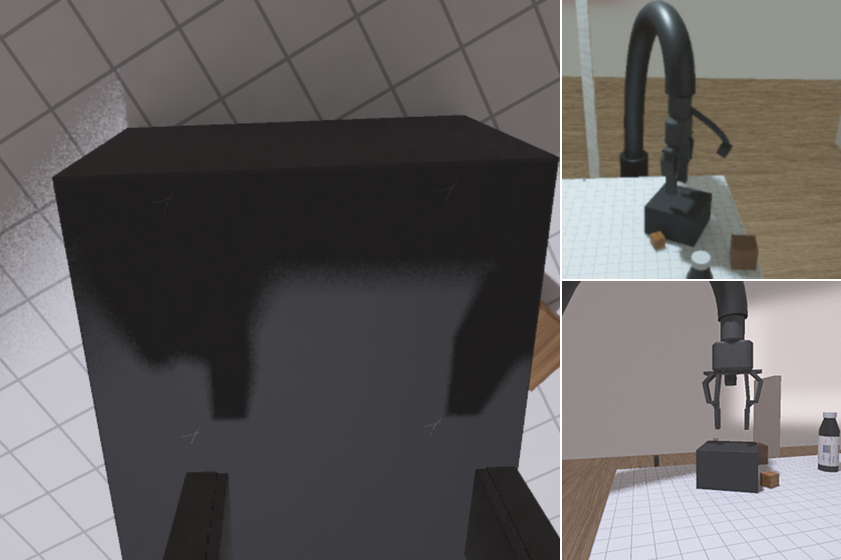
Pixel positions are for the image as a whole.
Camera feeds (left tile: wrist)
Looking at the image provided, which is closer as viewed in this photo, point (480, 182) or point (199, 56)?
point (480, 182)

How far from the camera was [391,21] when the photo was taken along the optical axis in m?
0.191

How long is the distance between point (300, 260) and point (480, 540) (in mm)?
70

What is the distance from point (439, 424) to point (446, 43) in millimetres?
121

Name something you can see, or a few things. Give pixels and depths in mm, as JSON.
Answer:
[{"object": "box", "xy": [309, 329], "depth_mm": 149}]

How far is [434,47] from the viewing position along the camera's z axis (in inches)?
7.66

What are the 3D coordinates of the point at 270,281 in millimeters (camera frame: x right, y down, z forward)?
(-2, 0, 144)

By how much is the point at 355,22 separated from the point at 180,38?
5.6cm

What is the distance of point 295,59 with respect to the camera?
0.642 feet

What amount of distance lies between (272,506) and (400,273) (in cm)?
7.7

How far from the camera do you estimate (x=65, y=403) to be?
0.808 ft

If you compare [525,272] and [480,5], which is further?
[480,5]

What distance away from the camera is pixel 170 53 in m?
0.195

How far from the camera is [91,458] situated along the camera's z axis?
257mm

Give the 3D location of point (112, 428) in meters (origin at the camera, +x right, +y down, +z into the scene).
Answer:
(-0.044, 0.039, 0.160)

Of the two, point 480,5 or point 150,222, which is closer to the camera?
point 150,222

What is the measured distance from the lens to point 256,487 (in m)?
0.168

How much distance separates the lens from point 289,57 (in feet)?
0.641
